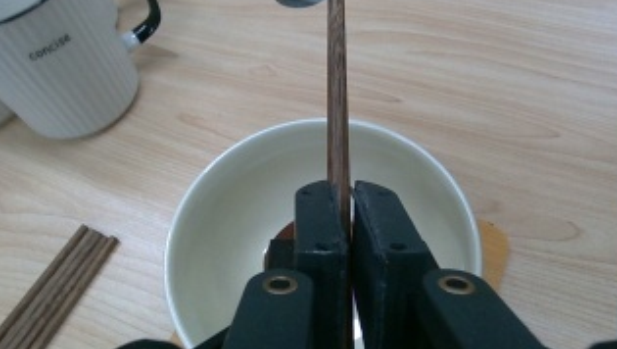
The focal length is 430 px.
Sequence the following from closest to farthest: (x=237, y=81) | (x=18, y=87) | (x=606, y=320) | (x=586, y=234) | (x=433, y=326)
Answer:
1. (x=433, y=326)
2. (x=606, y=320)
3. (x=586, y=234)
4. (x=18, y=87)
5. (x=237, y=81)

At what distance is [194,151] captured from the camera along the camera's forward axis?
280 millimetres

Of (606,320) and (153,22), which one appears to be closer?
(606,320)

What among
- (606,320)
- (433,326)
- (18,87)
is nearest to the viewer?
(433,326)

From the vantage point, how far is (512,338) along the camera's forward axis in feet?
0.19

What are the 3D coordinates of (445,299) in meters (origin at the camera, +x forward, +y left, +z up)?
(0.068, -0.022, -0.020)

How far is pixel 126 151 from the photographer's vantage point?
0.29 m

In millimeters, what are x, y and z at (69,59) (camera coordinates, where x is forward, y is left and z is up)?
(248, 140, 67)

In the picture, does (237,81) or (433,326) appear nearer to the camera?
(433,326)

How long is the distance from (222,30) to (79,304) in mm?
228

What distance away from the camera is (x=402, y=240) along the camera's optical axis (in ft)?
0.27

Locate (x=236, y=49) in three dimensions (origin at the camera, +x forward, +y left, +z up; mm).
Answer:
(331, 56, 96)

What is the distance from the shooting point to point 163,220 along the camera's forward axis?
253mm

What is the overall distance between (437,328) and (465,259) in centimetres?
10.2

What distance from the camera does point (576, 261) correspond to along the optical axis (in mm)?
216

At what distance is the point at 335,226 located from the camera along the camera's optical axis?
8.7cm

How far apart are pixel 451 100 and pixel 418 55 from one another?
47mm

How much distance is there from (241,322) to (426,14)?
32.2 cm

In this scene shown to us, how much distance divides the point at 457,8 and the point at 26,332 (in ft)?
1.17

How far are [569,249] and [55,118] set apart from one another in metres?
0.31

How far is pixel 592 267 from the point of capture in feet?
0.70

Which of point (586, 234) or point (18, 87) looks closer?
point (586, 234)

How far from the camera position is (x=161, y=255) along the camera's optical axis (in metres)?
0.24
